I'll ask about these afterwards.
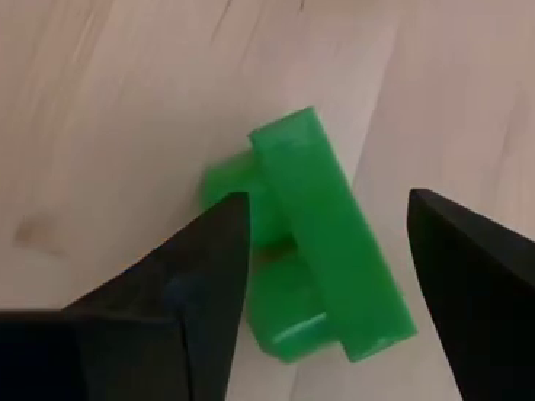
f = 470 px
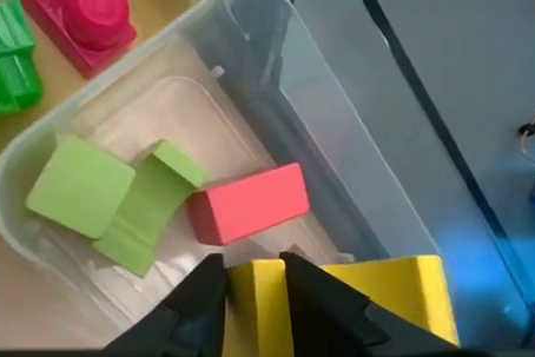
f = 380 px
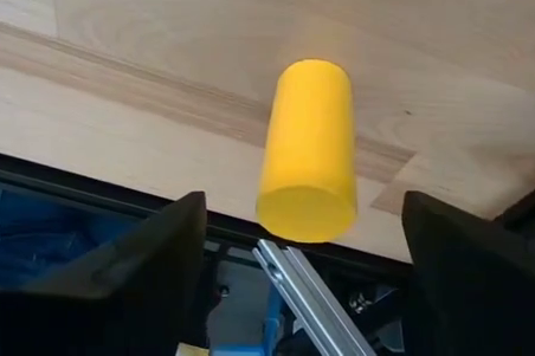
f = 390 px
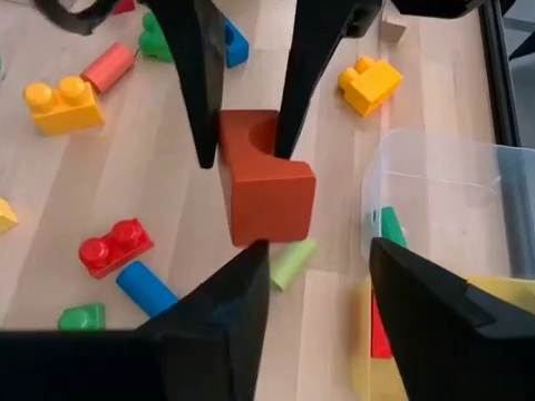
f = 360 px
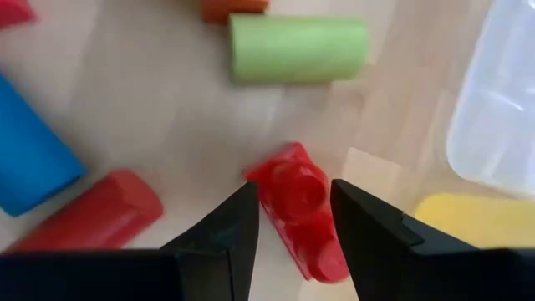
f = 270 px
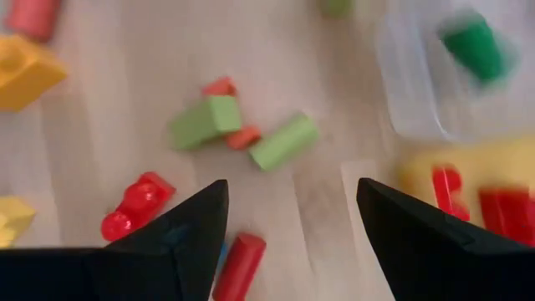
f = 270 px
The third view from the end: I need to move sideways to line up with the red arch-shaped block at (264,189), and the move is 1.7 cm to the left.
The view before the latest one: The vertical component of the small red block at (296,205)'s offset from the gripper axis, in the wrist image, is 0.9 cm down.
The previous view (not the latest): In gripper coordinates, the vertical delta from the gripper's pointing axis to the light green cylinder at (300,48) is 5.5 cm up.
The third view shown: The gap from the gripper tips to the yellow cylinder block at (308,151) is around 1.7 cm.
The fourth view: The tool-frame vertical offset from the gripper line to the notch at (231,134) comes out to 2.9 cm up.
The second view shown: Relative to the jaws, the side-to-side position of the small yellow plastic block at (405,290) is 4.0 cm to the right.
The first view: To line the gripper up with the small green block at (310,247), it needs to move 0.3 cm to the left.
